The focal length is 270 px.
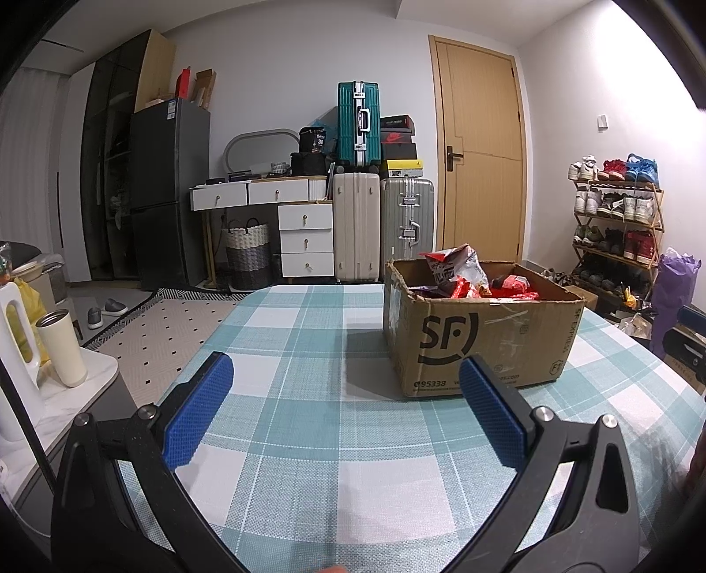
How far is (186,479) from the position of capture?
158mm

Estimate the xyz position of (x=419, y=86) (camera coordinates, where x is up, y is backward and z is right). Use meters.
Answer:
(1.938, -2.164, 0.743)

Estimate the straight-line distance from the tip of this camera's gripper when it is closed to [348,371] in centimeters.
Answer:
22.3

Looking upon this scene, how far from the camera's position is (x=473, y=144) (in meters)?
2.394

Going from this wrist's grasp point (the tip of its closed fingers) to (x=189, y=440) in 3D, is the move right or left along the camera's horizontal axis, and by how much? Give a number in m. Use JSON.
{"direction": "left", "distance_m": 0.048}

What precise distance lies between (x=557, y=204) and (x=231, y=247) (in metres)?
3.131

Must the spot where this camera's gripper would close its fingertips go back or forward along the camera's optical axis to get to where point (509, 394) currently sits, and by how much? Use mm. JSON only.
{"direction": "back", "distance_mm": 59}

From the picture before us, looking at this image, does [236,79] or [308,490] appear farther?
[236,79]

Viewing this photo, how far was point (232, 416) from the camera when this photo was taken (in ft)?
0.814

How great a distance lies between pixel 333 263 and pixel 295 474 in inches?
77.62

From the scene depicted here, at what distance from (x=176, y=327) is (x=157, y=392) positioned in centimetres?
66.1

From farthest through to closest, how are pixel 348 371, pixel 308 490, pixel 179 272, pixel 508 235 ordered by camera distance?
pixel 508 235 → pixel 179 272 → pixel 348 371 → pixel 308 490

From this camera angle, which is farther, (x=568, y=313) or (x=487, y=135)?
(x=487, y=135)

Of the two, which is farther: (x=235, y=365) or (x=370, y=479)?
(x=235, y=365)

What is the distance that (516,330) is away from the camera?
0.239m

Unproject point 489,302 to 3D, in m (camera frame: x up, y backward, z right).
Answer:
(-0.023, -0.234, 0.138)

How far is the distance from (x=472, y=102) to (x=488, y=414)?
321.3 centimetres

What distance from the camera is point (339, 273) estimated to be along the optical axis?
217.1cm

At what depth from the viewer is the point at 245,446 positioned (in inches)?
8.29

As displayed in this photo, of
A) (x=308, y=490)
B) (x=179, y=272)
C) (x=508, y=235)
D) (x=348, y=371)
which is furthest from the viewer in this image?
(x=508, y=235)

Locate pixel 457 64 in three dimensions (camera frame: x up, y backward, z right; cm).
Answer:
(237.2, -211.1, 123.5)

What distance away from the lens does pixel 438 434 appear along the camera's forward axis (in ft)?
0.745

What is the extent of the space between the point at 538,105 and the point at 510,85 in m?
0.412

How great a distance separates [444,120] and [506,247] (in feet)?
5.104

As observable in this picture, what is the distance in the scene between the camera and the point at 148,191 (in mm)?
1514

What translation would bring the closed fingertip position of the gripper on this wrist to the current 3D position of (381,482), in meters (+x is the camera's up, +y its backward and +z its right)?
(-0.136, -0.048, 0.030)

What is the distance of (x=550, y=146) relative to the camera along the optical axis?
204.9 cm
